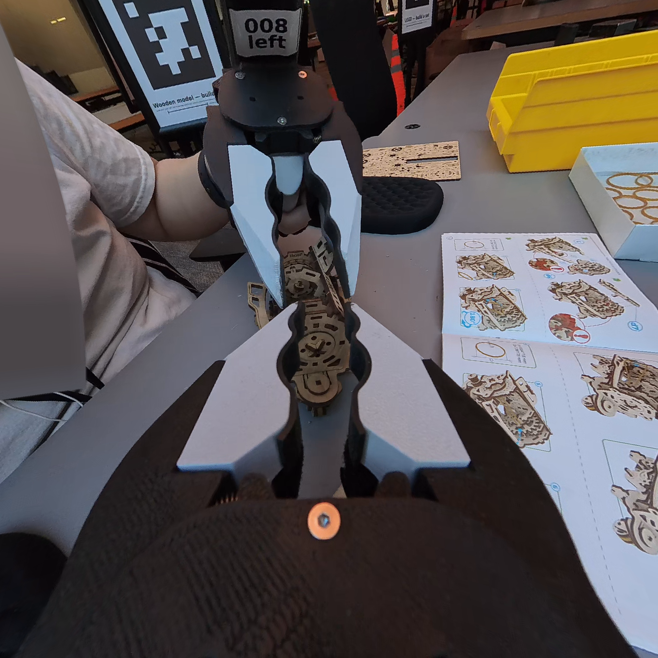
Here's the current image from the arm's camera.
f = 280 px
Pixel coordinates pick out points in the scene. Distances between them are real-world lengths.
range the point at <338, 416> to the point at <92, 265>	27.2 centimetres
d(the point at <292, 194>, the point at <493, 468>)	21.1 centimetres
depth of the point at <493, 468>	6.2 centimetres
